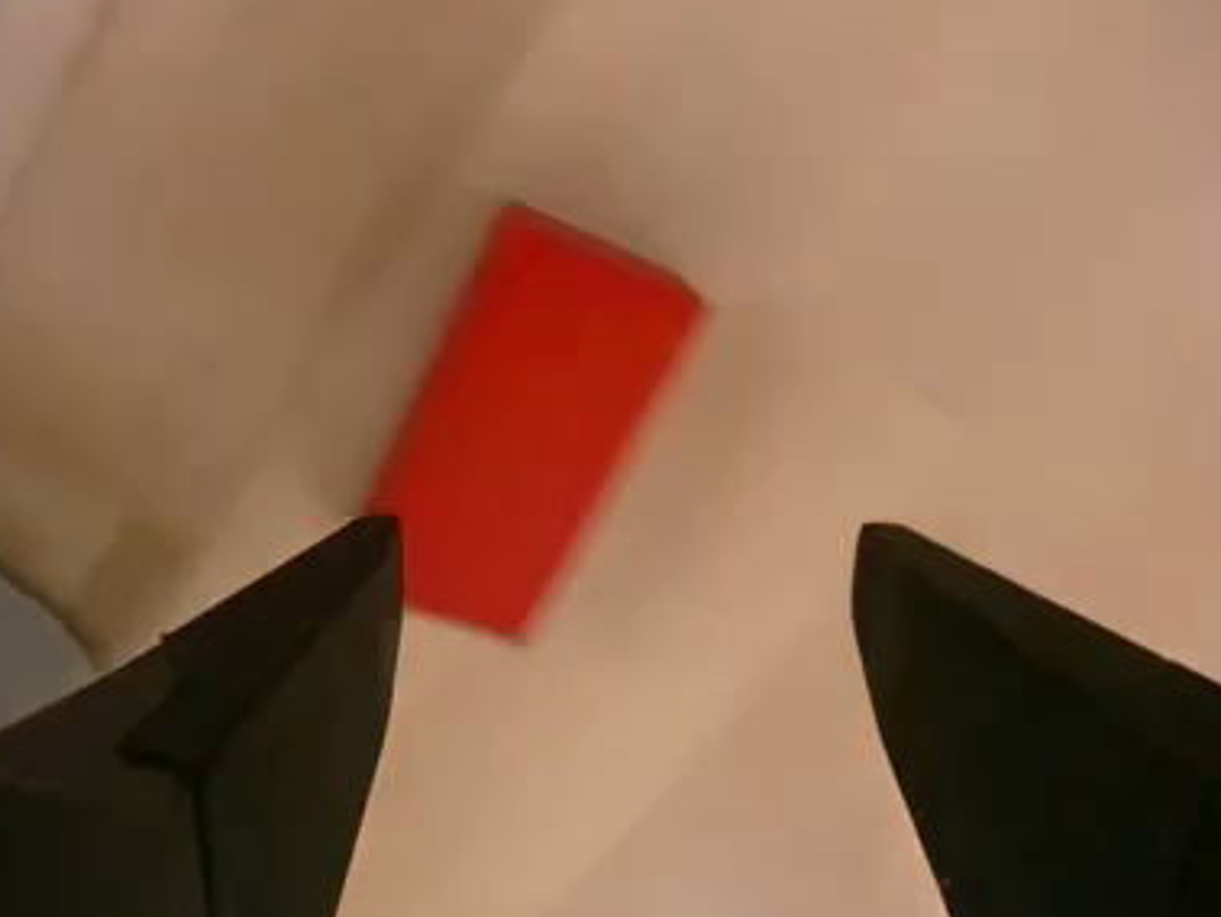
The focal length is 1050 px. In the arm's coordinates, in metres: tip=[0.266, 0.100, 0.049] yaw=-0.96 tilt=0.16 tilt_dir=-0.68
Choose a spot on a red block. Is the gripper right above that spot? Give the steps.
Red block: pixel (573, 324)
Going straight down, the gripper lands at: (556, 416)
Gap right in the image ≈ 0.003 m
Gap up in the image ≈ 0.014 m
Image right, in the arm's axes = (cos(yaw), sin(yaw)) = (cos(-0.96), sin(-0.96)) = (0.574, -0.819)
Image up, in the arm's axes = (-sin(yaw), cos(yaw)) = (0.819, 0.574)
Move = gap right · image right + gap up · image up = 0.003 · (0.574, -0.819) + 0.014 · (0.819, 0.574) = (0.013, 0.006) m
Goal = tip + move = (0.266, 0.100) + (0.013, 0.006) = (0.279, 0.106) m
Length of the move = √(0.013² + 0.006²) = 0.014 m
Lined up (within 0.02 m)? 0.014 < 0.02, so yes
